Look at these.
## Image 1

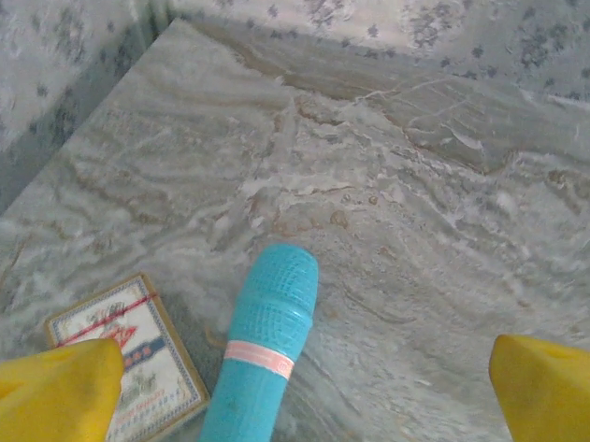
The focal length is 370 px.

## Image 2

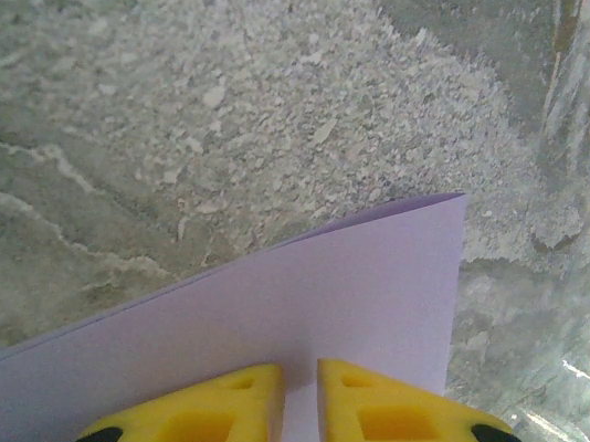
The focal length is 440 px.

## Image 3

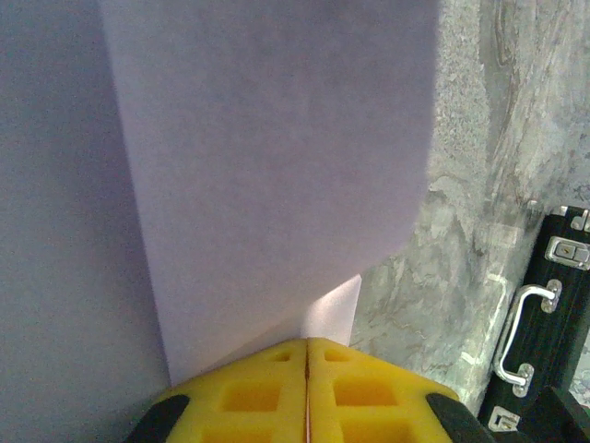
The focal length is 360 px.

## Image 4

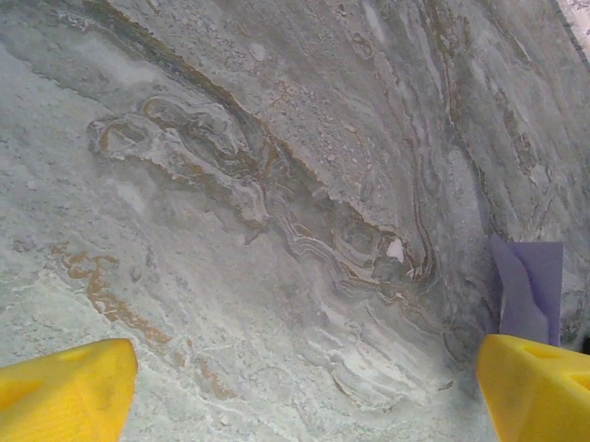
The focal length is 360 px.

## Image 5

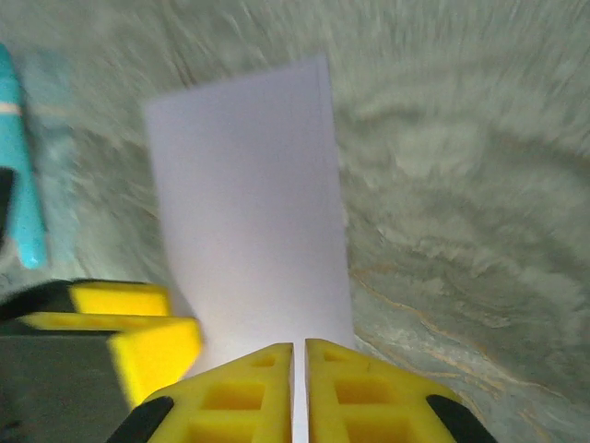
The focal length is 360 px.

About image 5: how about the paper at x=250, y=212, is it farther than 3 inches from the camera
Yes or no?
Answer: yes
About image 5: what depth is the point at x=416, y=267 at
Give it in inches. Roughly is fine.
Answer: It's 4 inches away.
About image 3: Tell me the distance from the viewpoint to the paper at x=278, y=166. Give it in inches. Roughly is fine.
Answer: That's 3 inches.
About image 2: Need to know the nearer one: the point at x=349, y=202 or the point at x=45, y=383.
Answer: The point at x=45, y=383.
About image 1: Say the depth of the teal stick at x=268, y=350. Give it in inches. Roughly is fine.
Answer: Roughly 7 inches.
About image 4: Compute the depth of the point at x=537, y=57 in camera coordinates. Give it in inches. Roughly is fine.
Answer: About 18 inches from the camera.
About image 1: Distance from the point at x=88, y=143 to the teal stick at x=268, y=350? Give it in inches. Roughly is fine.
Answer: Close to 10 inches.
